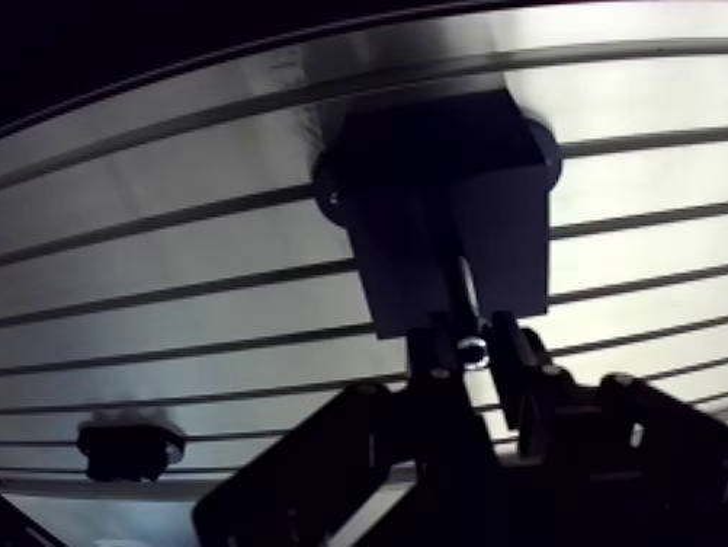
What is the distance between the camera and point <18, 373>?
37.5 centimetres
Who's farther from the camera here, the dark block at <442, 189> or point <653, 280>?
point <653, 280>
Camera-wise, point <189, 262> or point <209, 440>, which is closer?
point <189, 262>
farther from camera: point <318, 403> or point <541, 230>?
point <318, 403>
Can you tell how far point <308, 72> is from the camera?
23.1 centimetres
What's the length of the vector from point <318, 403> to the dark block at <442, 189>?
23.7 centimetres
